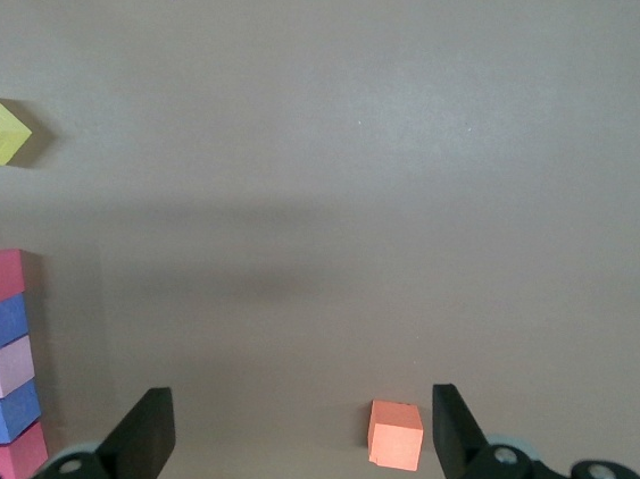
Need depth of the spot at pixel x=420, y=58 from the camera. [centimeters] Around 52.4 cm.
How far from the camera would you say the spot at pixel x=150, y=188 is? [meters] Around 0.574 m.
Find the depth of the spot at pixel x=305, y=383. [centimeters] Around 61.1 cm.
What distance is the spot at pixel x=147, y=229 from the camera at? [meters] Around 0.584 m.
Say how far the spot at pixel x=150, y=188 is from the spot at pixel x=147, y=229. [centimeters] Around 5.4 cm.
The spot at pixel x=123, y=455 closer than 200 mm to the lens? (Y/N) Y.
